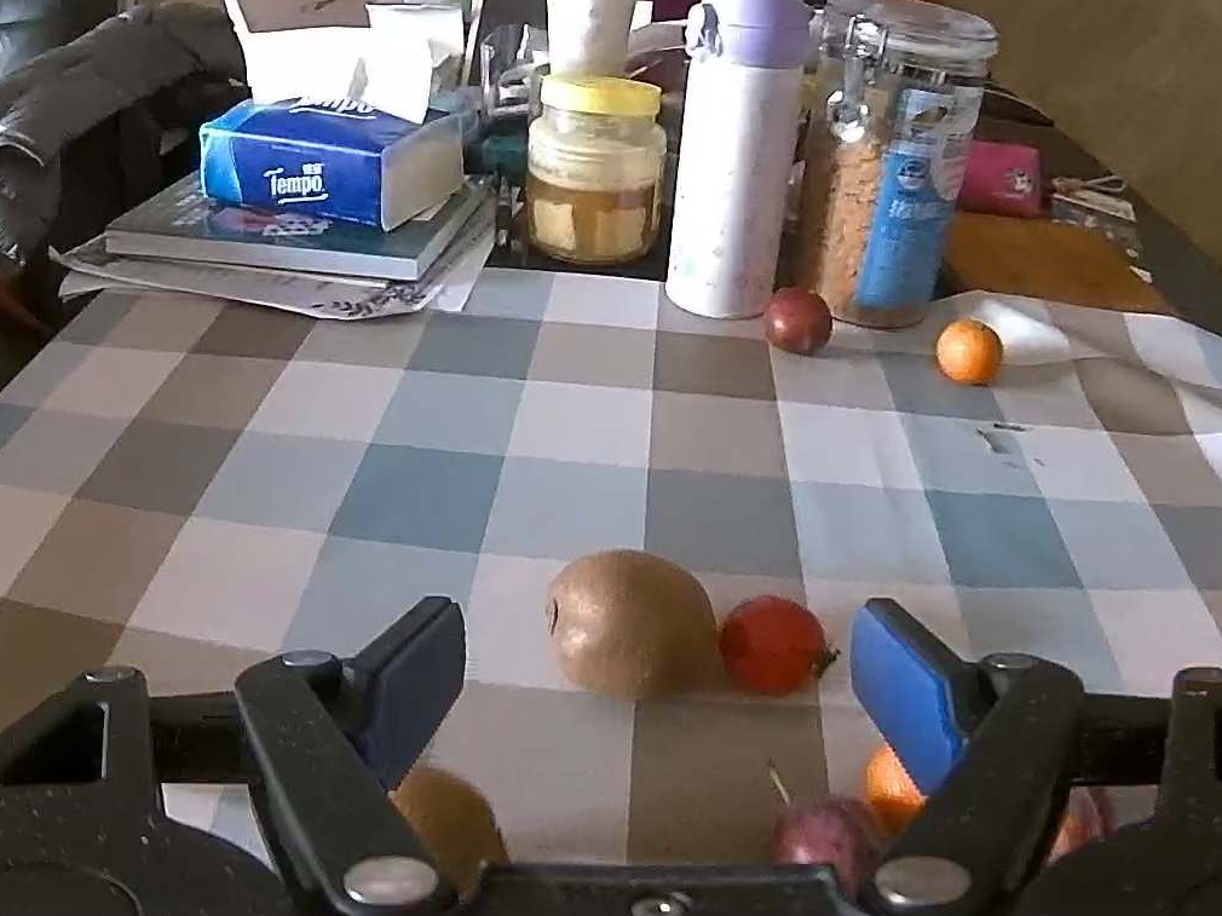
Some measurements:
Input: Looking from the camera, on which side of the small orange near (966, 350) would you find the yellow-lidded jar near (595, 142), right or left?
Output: left
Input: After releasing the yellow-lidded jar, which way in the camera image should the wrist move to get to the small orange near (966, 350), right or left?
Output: right
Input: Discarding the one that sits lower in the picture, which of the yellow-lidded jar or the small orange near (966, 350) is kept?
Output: the yellow-lidded jar
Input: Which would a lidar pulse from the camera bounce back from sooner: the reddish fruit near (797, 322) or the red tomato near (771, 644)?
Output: the red tomato
